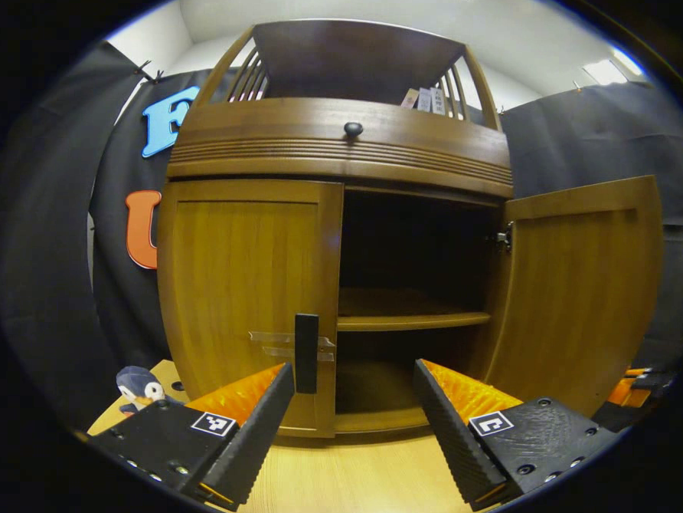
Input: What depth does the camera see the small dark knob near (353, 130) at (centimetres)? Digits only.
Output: 28.7
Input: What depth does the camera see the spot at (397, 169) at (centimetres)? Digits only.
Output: 30.6
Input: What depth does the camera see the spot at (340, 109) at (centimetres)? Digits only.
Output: 28.8
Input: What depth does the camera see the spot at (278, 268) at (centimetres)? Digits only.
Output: 32.3
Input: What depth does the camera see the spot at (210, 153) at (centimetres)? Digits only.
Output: 27.8
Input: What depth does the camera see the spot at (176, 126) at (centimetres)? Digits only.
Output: 60.3
